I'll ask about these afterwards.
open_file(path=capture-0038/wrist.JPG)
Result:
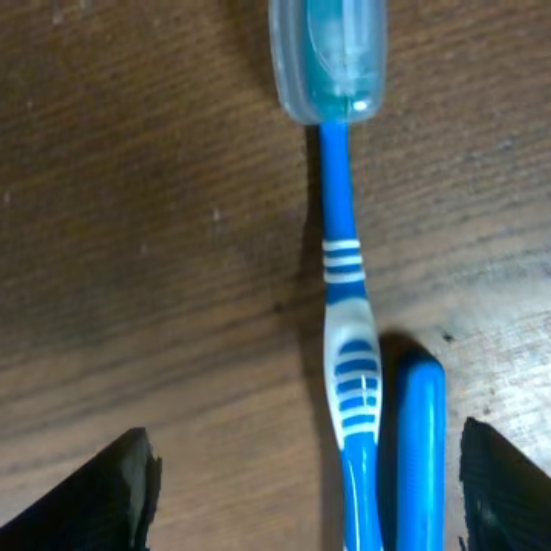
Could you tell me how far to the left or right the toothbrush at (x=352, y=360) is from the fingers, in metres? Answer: right by 0.015
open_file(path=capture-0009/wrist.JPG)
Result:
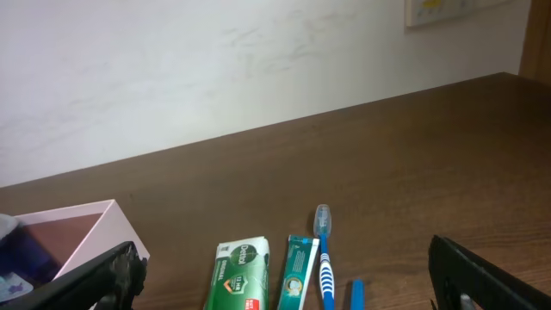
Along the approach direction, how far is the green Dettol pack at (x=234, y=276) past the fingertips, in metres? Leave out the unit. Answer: 0.116
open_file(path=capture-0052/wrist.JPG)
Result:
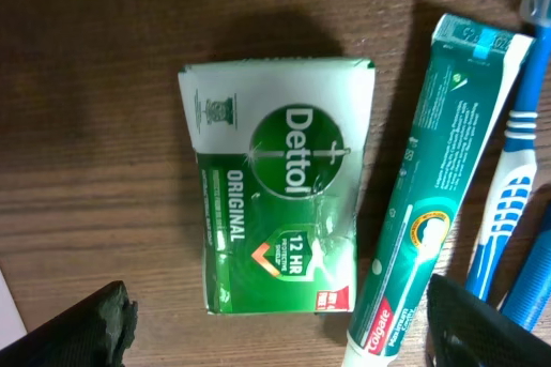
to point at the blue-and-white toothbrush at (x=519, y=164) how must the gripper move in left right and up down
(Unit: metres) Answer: right by 0.087, up by 0.024
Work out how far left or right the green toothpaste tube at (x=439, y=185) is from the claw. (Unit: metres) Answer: right by 0.060
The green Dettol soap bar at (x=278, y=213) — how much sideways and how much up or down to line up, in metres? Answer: right by 0.004, up by 0.015
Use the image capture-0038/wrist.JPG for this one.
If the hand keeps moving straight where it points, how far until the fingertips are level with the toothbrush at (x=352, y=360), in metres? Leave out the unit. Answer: 0.023
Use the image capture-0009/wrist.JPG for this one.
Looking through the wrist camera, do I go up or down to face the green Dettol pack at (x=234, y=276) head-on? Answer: down
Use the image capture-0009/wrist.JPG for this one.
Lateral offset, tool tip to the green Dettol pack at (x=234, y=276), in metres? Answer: left by 0.036
